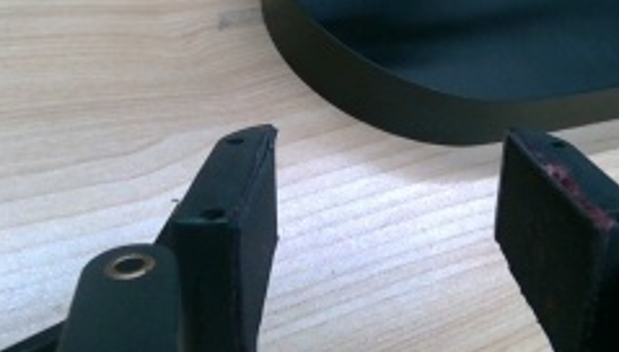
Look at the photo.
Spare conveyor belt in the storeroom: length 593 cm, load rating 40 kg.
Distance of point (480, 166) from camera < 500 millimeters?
Yes

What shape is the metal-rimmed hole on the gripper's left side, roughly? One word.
Round

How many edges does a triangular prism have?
A triangular prism has nine edges.

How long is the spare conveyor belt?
The spare conveyor belt is 593 cm long.

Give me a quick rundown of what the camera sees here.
Two dark gripper jaws are open over a light wood-grain surface. A dark tray-like object with a raised rim and a rounded corner is partly visible at the top right.

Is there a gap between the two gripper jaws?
Yes, they're open.

